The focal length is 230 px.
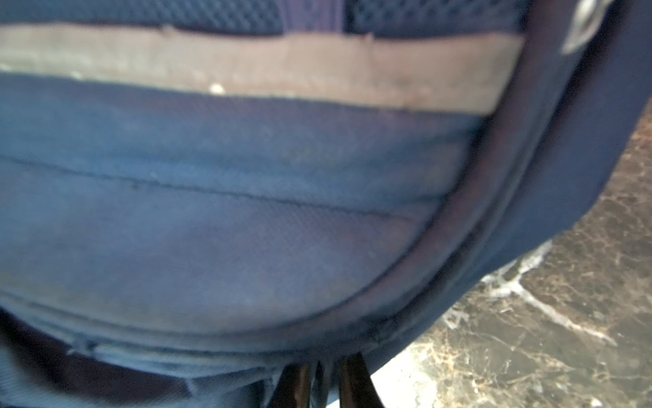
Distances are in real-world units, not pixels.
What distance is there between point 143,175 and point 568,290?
6.55 inches

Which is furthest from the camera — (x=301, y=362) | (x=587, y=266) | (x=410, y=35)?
(x=587, y=266)

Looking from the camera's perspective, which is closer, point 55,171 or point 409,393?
point 55,171

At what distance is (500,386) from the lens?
4.22 inches

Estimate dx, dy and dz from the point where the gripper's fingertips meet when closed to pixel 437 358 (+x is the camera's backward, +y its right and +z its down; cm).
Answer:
(-1.6, 5.6, 1.7)

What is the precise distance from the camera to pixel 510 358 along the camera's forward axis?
4.18 inches

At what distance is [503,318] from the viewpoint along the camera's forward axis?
0.106 metres

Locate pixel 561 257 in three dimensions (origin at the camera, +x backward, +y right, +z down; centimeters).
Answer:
(-10.2, 10.7, 2.0)

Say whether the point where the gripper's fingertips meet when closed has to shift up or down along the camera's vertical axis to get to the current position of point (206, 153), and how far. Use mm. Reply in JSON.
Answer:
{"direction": "up", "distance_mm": 62}

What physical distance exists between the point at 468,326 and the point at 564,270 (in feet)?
0.155

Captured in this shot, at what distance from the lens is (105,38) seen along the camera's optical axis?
0.157 ft

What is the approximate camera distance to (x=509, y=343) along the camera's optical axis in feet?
0.348

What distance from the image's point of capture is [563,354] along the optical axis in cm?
10.3

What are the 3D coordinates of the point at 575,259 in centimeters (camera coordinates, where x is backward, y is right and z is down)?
(-10.1, 11.2, 2.1)

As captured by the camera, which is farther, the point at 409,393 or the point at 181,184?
the point at 409,393

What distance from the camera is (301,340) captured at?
2.63 inches

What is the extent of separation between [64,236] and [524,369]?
0.582 feet

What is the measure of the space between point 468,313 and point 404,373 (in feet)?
0.137

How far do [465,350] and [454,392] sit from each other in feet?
0.066

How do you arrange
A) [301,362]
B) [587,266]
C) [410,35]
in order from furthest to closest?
[587,266]
[301,362]
[410,35]

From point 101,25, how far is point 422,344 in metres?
0.152

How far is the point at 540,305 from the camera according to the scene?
10.4cm

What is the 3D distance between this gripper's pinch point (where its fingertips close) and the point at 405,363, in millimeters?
49

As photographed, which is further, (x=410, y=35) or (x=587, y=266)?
(x=587, y=266)

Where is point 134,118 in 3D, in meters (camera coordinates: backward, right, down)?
(-0.051, -0.042, -0.019)

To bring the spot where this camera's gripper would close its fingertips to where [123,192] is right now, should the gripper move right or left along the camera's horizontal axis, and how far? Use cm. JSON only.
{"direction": "left", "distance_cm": 5.2}

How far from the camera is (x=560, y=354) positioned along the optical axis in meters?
0.103
